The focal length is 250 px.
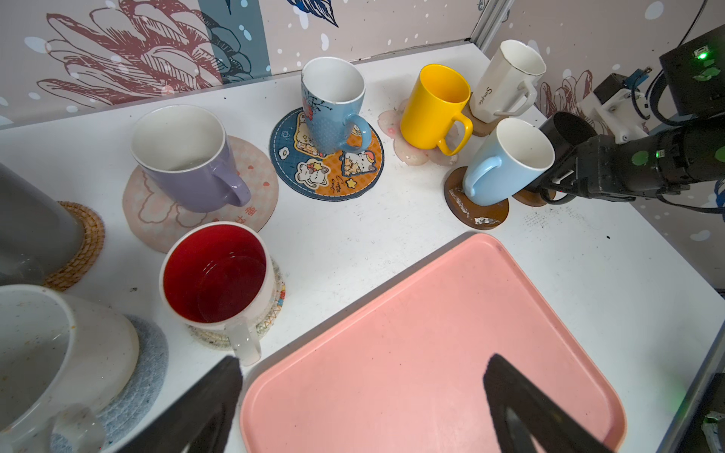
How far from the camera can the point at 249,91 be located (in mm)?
427

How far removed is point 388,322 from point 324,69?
317 mm

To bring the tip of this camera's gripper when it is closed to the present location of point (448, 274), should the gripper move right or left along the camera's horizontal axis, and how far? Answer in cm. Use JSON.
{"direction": "right", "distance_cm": 12.0}

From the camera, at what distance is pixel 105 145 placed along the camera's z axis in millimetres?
333

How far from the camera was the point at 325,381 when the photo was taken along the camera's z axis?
0.875 feet

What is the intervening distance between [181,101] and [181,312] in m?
0.328

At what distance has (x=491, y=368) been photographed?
91 millimetres

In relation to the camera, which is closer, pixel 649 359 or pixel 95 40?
pixel 95 40

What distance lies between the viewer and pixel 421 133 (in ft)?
1.338

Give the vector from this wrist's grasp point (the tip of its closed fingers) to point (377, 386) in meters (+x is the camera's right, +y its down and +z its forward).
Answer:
(0.018, 0.117, 0.179)

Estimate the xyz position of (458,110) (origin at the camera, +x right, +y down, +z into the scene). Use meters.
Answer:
(0.143, -0.151, 0.371)

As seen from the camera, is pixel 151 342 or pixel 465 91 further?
pixel 465 91

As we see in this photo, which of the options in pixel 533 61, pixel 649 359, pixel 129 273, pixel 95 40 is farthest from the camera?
pixel 533 61

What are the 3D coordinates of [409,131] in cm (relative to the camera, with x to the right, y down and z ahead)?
(8.0, -14.0, 42.2)

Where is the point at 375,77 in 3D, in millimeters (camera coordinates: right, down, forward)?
(30, -271, 513)

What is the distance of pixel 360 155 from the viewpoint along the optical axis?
16.22 inches

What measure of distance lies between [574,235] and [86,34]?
0.762m

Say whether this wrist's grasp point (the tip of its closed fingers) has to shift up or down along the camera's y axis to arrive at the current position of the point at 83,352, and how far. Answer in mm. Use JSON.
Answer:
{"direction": "down", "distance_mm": 32}

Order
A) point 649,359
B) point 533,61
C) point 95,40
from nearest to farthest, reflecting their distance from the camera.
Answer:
point 95,40
point 649,359
point 533,61

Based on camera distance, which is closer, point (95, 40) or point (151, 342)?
point (151, 342)

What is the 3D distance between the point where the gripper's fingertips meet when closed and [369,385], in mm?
212

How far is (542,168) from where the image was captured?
1.026 feet

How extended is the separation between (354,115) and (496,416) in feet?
1.011

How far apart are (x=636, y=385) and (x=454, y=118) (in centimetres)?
41.8

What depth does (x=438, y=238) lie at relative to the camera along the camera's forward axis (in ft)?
1.237

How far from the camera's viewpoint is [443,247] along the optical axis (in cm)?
37.2

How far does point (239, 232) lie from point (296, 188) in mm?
135
